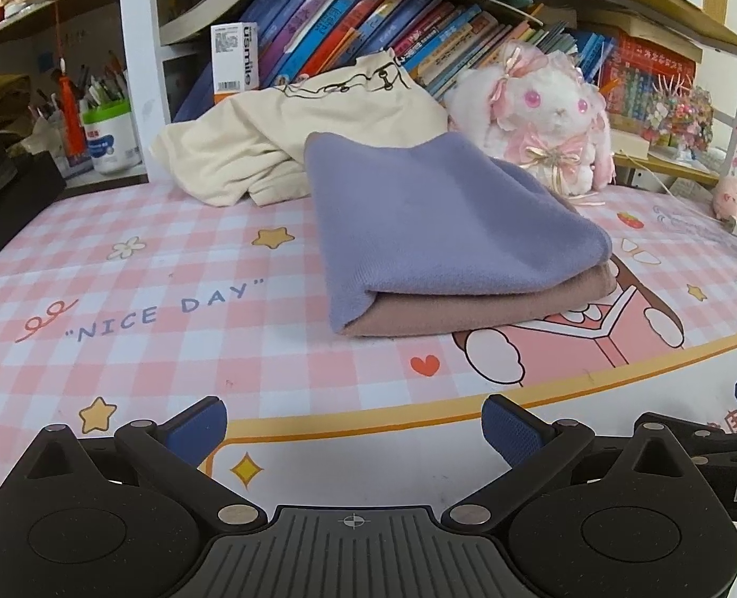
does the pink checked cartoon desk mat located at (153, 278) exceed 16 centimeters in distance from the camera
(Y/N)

Y

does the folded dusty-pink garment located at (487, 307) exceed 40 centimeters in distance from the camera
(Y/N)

N

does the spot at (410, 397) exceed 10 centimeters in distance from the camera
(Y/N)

Y

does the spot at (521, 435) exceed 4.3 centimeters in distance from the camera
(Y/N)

Y

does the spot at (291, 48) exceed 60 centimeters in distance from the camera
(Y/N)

N

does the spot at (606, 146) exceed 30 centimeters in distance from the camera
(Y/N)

Y

